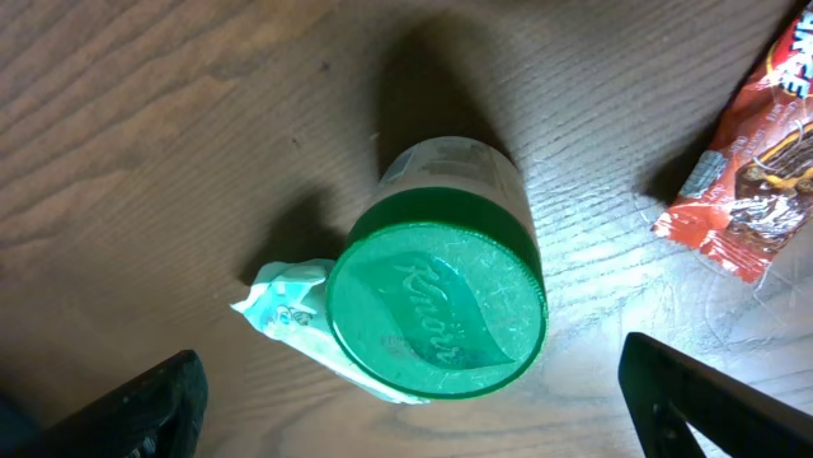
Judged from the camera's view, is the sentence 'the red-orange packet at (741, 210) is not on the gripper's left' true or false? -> True
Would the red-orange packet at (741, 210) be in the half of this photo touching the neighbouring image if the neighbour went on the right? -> Yes
